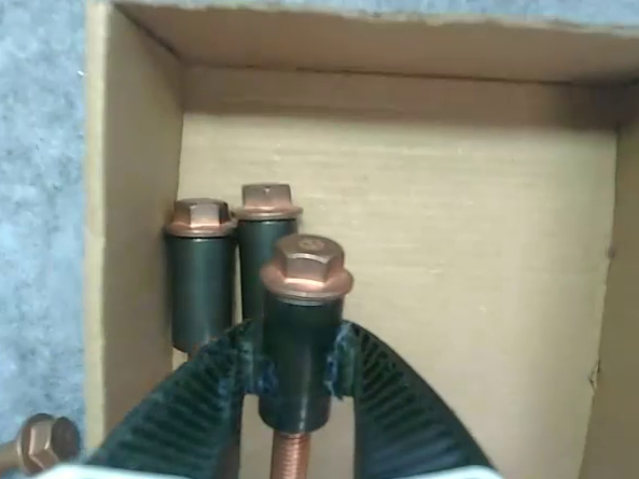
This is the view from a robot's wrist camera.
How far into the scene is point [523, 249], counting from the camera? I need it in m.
0.159 meters.

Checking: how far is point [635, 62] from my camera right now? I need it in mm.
129 millimeters.

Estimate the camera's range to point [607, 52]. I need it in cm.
12.0 centimeters.

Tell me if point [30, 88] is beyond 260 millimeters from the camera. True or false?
False.

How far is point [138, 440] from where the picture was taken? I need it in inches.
3.3 inches.

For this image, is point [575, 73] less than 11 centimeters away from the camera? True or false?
False.

